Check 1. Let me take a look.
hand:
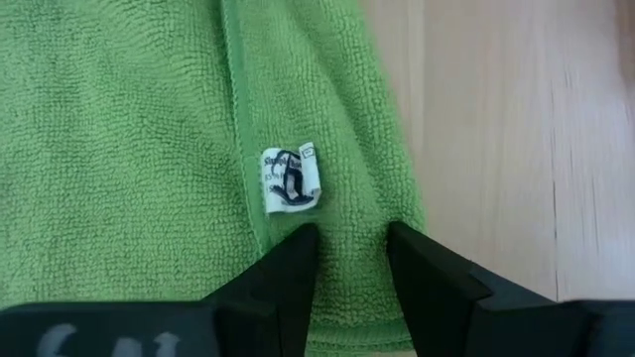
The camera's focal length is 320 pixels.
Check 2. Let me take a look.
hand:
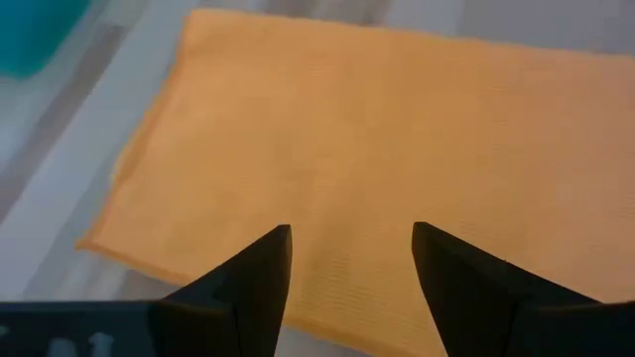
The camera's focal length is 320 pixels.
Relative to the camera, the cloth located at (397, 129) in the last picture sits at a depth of 16 centimetres.
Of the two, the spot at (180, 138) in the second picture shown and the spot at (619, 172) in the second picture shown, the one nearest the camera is the spot at (619, 172) in the second picture shown.
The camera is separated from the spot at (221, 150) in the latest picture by 17 centimetres.
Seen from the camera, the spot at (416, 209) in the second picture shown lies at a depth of 14 centimetres.
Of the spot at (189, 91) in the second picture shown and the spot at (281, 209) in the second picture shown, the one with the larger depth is the spot at (189, 91) in the second picture shown.
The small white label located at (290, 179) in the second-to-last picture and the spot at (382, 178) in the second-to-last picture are 3 centimetres apart.
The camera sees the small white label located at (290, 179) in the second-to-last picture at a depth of 10 centimetres.
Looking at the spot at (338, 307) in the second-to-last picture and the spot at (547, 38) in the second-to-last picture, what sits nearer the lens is the spot at (338, 307) in the second-to-last picture.
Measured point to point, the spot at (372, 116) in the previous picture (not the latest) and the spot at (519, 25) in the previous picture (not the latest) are 8 centimetres apart.
